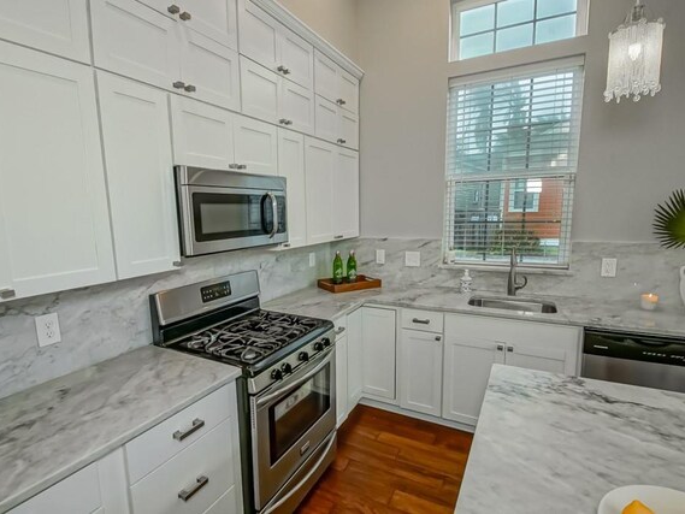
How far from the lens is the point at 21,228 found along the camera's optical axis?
1124mm

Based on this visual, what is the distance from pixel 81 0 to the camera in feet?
4.08

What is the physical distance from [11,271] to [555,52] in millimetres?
3348

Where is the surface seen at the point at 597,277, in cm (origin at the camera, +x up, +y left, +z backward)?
(-15, -184, -258)

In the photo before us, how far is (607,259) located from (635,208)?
1.25 feet

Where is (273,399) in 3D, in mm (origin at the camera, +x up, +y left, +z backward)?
(-650, 314, -1626)

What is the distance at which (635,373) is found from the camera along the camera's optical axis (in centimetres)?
204

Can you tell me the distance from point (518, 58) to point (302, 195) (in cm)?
195

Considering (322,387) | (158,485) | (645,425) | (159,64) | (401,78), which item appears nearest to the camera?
(645,425)

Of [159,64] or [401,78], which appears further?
[401,78]

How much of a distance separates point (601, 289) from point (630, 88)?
134cm

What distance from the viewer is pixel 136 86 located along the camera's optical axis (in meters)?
1.43

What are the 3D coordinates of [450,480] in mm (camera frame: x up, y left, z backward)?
(-1322, -639, -2103)

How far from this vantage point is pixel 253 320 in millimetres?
2146

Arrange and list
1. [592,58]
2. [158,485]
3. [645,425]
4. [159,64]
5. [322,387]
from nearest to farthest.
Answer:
[645,425], [158,485], [159,64], [322,387], [592,58]

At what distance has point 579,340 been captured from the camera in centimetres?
216

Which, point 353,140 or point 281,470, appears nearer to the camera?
point 281,470

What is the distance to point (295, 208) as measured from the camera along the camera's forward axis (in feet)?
8.05

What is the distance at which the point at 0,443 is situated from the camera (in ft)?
3.40

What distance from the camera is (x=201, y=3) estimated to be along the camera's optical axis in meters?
1.68

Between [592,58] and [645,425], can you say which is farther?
[592,58]

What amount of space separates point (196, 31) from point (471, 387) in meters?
2.67

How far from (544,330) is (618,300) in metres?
0.75
